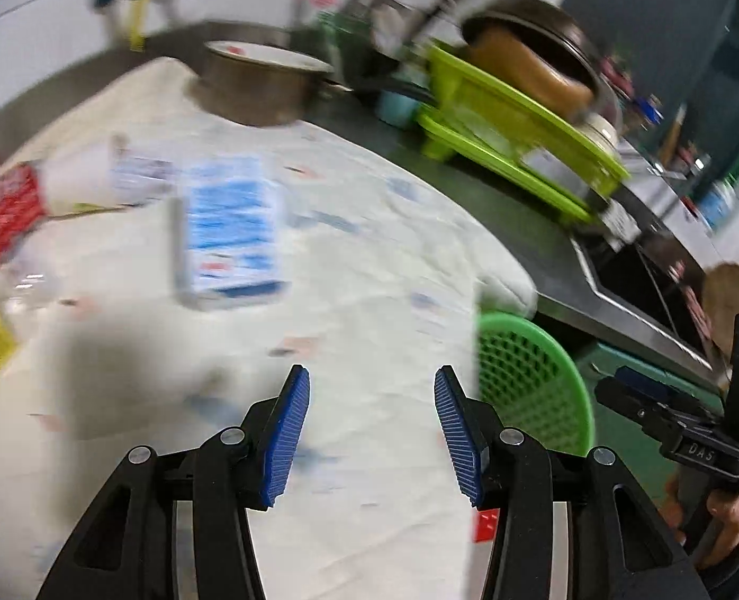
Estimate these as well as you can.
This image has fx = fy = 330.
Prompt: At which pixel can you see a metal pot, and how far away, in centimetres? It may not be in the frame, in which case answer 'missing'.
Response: column 263, row 81, 32 cm

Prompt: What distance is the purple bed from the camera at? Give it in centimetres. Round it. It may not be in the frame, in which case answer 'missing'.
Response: missing

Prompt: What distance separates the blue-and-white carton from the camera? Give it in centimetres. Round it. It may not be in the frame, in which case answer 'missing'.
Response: Around 20 cm

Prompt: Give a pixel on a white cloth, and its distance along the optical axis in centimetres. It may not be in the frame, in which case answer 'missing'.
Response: column 358, row 288, 28 cm

